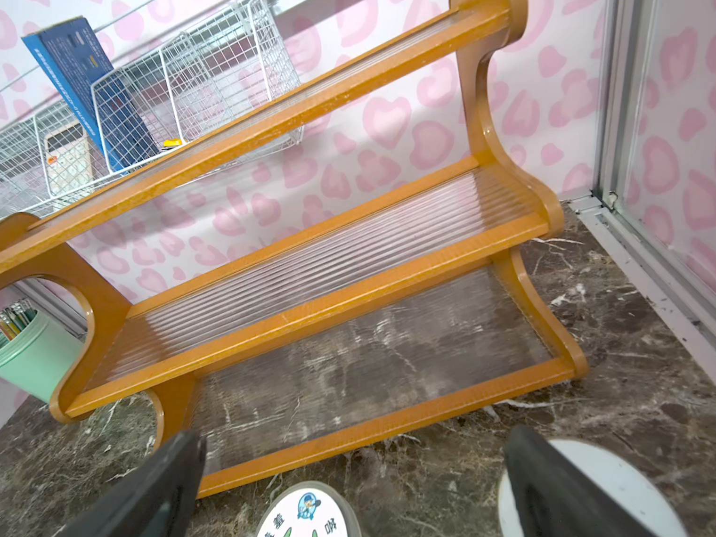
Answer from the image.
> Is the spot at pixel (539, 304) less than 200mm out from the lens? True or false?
False.
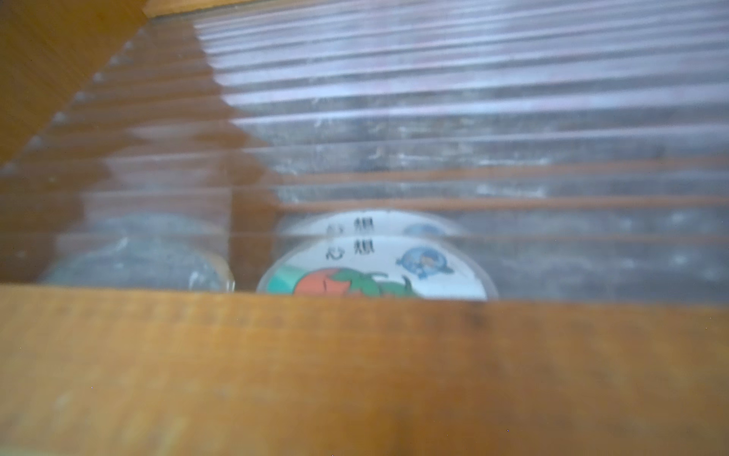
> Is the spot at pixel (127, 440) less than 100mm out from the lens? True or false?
True.
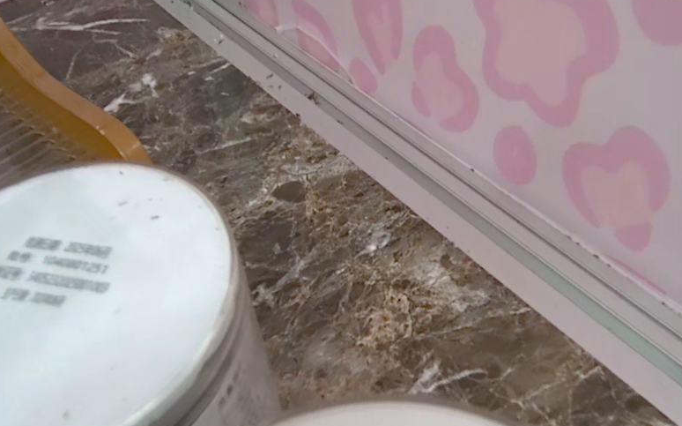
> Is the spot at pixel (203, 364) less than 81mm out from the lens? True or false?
False.
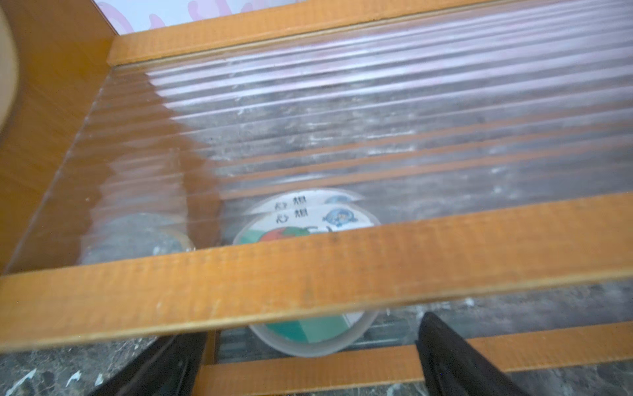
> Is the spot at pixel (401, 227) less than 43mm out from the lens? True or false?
False.
